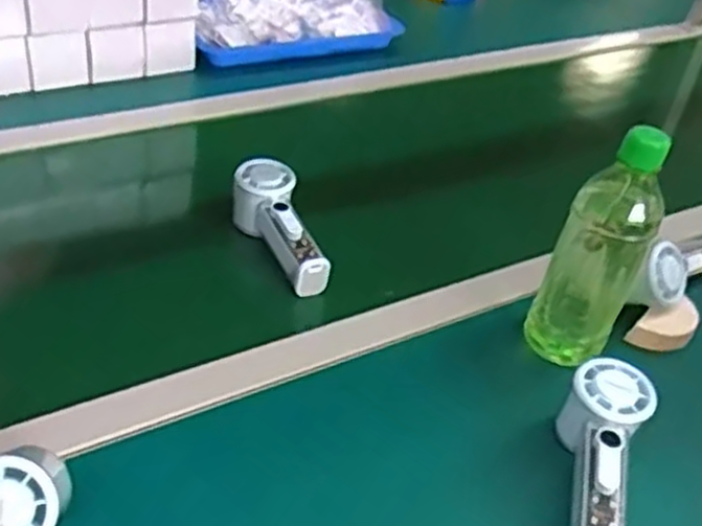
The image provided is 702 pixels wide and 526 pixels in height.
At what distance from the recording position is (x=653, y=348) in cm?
70.6

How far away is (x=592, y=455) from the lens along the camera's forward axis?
0.55 m

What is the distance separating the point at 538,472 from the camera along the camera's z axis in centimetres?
58.6

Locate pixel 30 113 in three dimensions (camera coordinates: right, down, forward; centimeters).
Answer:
(-37.7, -17.6, 91.9)

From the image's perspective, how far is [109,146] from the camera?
3.341 feet

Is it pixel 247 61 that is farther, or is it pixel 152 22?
pixel 247 61

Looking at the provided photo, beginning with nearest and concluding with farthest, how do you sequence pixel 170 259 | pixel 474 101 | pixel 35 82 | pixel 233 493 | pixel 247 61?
pixel 233 493, pixel 170 259, pixel 35 82, pixel 247 61, pixel 474 101

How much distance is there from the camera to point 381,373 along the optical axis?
2.091 feet

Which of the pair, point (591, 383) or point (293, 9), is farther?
point (293, 9)

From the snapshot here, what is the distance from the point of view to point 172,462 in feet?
1.77

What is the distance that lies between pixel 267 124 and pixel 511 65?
39.7 cm

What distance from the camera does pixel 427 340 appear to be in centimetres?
67.3

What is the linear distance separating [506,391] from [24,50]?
64.5 centimetres

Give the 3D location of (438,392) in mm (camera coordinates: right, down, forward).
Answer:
(70, 104, 635)

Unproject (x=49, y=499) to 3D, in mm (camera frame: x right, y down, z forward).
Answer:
(-171, 134, 434)

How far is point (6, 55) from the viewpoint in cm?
87.2

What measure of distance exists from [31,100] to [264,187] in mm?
358

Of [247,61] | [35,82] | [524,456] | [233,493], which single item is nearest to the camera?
[233,493]

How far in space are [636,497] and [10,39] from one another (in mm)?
772

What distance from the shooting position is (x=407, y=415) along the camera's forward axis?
61.5cm

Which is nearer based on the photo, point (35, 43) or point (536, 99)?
point (35, 43)

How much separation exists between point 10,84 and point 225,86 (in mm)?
271

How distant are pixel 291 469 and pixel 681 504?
0.28 meters
